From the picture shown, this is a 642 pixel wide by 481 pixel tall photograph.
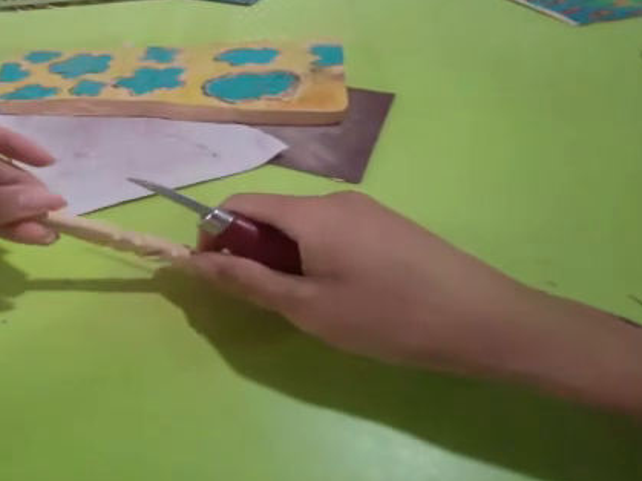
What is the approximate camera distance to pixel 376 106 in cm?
40.8

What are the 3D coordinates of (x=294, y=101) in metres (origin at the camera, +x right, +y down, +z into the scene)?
(-0.012, -0.132, 0.371)

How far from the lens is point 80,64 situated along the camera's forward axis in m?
0.358

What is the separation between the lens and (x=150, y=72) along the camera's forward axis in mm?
365

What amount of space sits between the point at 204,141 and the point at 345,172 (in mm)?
94

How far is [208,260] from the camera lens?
0.756 feet

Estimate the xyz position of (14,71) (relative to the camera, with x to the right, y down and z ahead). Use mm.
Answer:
(-242, -185, 340)

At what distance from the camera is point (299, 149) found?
353 mm

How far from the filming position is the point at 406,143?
0.381 meters

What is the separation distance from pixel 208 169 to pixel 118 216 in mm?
74

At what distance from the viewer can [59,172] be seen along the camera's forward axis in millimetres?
290

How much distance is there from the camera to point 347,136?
376mm

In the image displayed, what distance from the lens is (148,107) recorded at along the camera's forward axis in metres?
0.344

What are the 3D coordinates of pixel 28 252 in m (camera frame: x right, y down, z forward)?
(-0.156, 0.017, 0.252)
